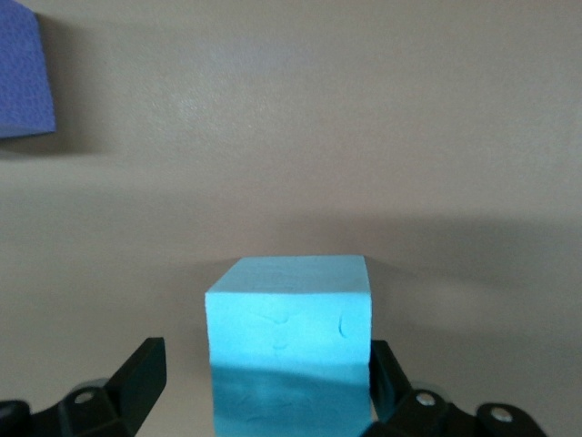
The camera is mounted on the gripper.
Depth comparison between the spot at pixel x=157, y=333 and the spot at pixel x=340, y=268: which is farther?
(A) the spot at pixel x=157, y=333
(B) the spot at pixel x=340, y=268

(A) the spot at pixel x=157, y=333

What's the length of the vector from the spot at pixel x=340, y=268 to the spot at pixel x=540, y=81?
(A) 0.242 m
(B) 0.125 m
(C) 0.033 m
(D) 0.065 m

(B) 0.125 m

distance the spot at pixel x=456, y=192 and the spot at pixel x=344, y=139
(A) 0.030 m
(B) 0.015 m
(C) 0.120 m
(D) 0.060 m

(D) 0.060 m

